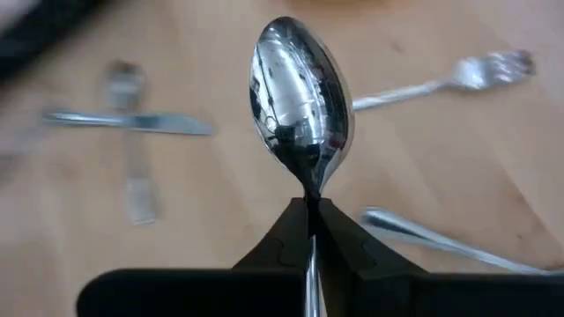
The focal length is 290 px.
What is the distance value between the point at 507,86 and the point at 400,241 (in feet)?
0.437

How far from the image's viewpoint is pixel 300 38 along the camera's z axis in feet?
0.346

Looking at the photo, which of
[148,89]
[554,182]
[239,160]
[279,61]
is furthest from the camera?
[148,89]

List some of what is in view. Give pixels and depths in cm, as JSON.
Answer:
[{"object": "spoon", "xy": [300, 111], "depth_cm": 9.9}]

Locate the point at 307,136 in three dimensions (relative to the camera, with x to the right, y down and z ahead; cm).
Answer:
(0.9, -0.8, 10.0)

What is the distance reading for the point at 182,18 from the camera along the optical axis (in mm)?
295

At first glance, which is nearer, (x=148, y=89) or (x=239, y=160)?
(x=239, y=160)

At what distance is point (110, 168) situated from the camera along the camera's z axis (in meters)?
0.298

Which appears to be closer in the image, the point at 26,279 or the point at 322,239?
the point at 322,239

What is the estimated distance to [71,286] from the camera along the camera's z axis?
11.58 inches

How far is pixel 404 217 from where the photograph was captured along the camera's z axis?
0.208 meters

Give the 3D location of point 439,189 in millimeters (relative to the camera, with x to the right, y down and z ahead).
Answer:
(113, 21, 204)

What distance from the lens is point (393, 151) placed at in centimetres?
21.7

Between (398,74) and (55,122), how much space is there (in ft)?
1.234

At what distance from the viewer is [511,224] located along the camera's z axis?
188 millimetres

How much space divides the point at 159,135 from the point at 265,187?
0.125 metres

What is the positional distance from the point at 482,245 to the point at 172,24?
339 mm

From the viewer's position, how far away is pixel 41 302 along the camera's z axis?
30.4cm
